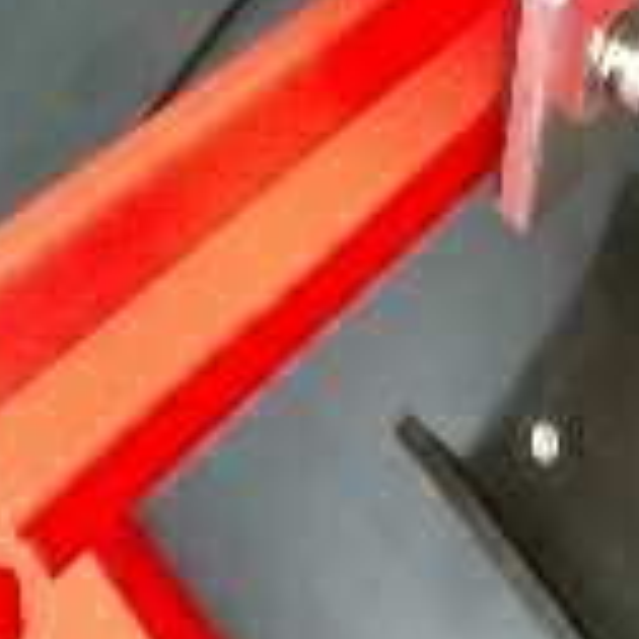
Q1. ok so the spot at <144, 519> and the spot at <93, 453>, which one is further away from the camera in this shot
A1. spot at <144, 519>

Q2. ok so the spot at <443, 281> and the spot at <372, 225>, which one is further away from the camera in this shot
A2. spot at <443, 281>

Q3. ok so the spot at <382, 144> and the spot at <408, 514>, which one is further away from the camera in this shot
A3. spot at <408, 514>

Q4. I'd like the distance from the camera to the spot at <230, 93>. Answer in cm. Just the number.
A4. 11.3

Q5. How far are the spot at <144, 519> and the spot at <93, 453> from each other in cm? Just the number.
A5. 27.1

